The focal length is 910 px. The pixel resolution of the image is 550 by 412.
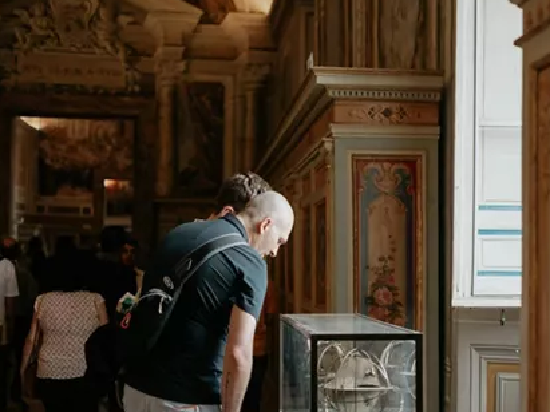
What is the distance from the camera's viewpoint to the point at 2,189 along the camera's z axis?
48.2ft

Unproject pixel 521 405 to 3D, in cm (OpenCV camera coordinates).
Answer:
(72, 59, 262)

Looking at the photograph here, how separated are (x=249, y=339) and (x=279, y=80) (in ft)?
37.1

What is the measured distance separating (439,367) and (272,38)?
392 inches

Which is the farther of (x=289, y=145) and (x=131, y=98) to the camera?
(x=131, y=98)

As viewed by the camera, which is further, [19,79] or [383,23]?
[19,79]

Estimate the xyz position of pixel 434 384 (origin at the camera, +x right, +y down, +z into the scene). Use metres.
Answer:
(0.91, 1.02, 5.14)

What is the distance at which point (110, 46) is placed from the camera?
15.0m

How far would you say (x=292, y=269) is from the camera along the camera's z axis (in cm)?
799

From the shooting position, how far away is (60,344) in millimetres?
5435

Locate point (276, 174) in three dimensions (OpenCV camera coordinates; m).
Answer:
(0.02, -0.32, 9.25)

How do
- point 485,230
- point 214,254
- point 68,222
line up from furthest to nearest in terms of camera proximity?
point 68,222 → point 485,230 → point 214,254

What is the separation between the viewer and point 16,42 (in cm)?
1501

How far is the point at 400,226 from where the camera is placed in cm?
531

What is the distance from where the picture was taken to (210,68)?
49.0 feet

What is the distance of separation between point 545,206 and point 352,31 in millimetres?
5699

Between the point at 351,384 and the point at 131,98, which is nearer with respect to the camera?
the point at 351,384

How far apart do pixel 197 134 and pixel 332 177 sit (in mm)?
9720

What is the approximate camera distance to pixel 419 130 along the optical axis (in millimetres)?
5285

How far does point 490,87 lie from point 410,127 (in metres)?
0.59

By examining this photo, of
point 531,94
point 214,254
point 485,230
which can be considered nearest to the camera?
point 531,94

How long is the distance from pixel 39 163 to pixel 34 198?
0.97 metres

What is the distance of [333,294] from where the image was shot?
17.4 feet
